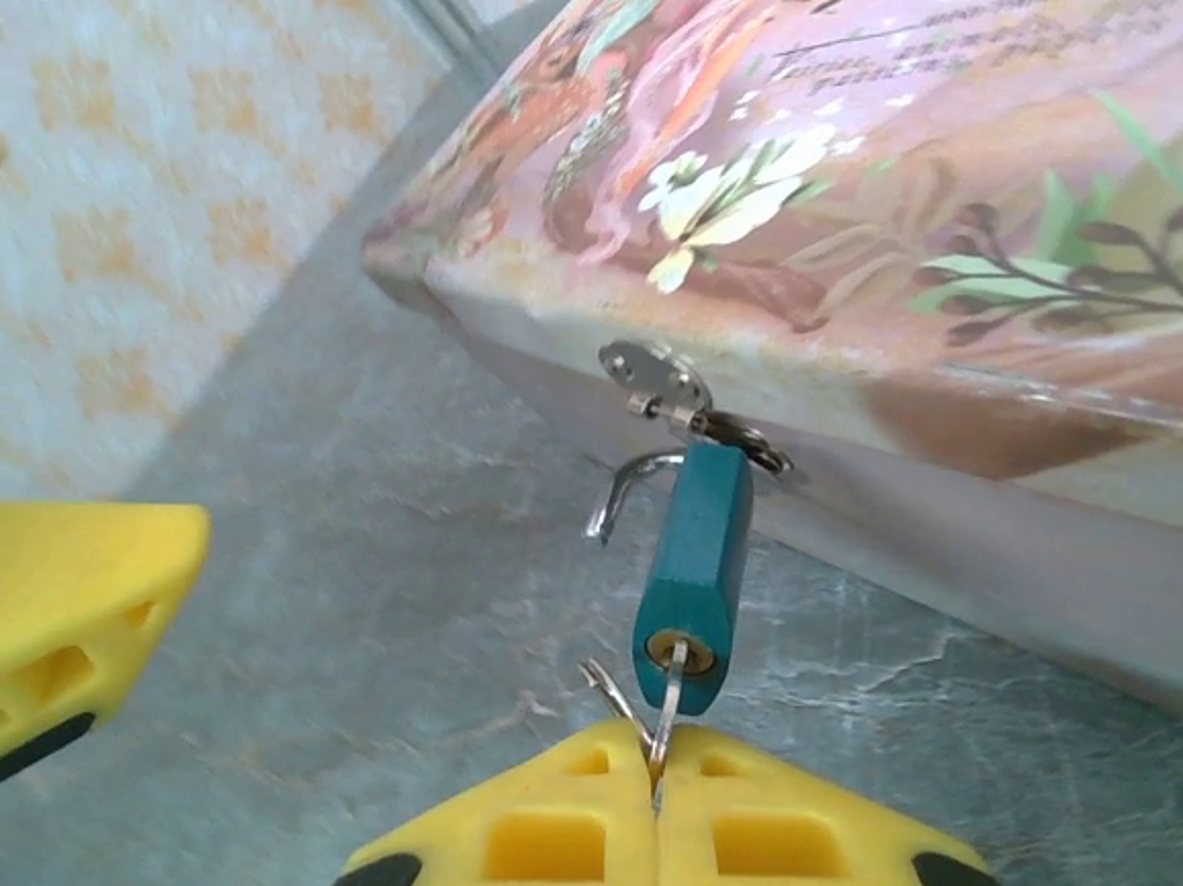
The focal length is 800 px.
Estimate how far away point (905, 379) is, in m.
0.075
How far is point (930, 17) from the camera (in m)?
0.110
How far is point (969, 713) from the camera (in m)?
0.139
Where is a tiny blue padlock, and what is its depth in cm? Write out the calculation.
Pixel: (692, 584)
Endpoints: (651, 569), (740, 586)
Apparent size = √((740 − 651)² + (586 − 569)²) = 91 px
Physical size ≈ 1.1 cm
Distance = focal length × physical size ÷ apparent size = 800 × 1.1 ÷ 91 = 9.7 cm
